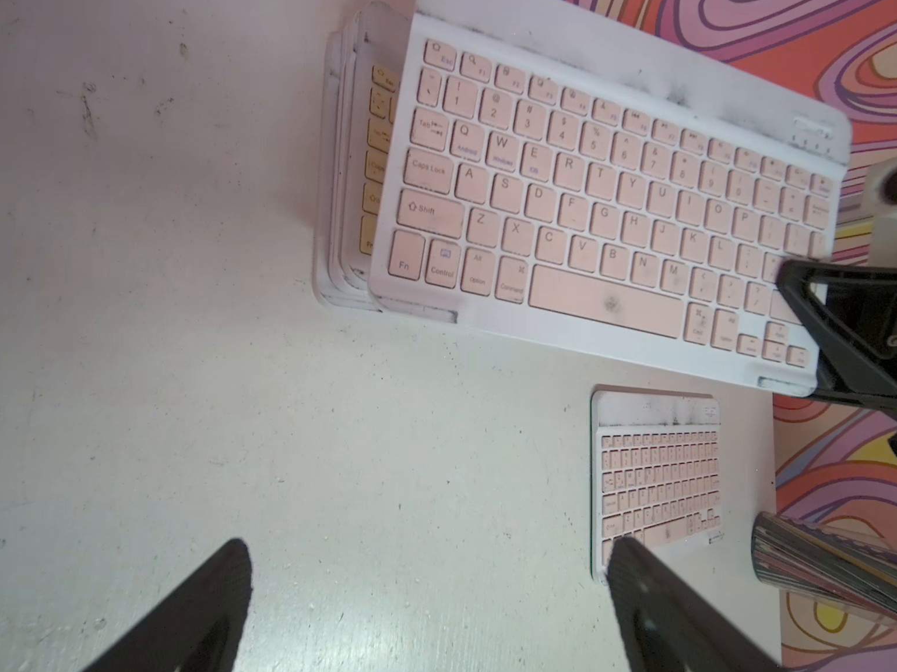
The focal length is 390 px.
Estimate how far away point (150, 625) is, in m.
0.067
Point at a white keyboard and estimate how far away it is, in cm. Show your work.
Location: (588, 219)
Endpoints: (583, 351), (647, 35)
Size in pixels = √((647 - 583)² + (351 - 35)²) = 322 px
Physical size ≈ 14.5 cm
Depth = focal length · physical size / size in pixels = 390 · 14.5 / 322 = 17.6 cm
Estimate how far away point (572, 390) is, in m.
0.325
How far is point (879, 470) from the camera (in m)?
0.528
